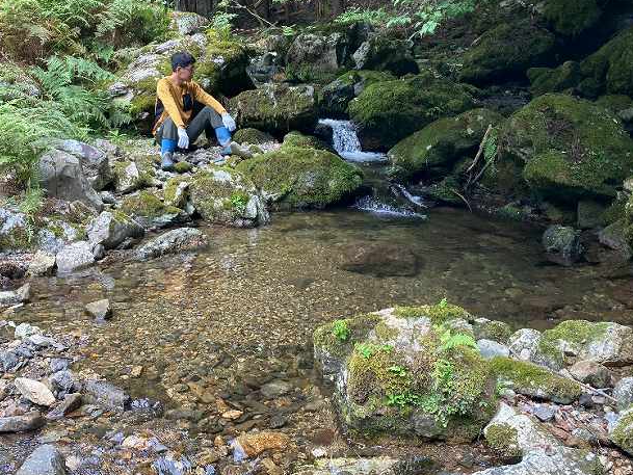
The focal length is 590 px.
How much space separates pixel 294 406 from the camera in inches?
164

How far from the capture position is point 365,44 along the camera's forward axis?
672 inches

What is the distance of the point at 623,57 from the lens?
1189cm

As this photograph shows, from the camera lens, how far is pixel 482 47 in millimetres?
15691

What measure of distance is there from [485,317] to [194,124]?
5696 mm

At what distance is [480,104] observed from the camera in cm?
1317

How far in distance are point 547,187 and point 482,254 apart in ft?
7.03

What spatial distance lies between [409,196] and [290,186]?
231 centimetres

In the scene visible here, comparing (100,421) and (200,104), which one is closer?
(100,421)

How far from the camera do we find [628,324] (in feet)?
18.6

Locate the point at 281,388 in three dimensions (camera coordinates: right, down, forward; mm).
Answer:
(-262, 1111, 4397)

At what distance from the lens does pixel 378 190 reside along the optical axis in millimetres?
10187

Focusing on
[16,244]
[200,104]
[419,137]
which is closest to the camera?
[16,244]

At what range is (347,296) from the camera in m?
6.02

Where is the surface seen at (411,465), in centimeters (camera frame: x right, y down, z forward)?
(55, 133, 350)

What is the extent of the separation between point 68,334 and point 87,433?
1487 mm

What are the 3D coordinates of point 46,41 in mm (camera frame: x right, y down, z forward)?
(-4902, -3564, 10443)

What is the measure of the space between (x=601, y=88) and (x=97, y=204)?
10.6 meters

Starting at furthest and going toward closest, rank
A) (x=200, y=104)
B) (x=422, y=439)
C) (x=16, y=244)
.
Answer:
(x=200, y=104) → (x=16, y=244) → (x=422, y=439)

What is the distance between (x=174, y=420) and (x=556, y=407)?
97.4 inches

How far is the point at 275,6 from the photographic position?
2809 cm

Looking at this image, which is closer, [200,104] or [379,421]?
[379,421]

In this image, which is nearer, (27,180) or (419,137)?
(27,180)
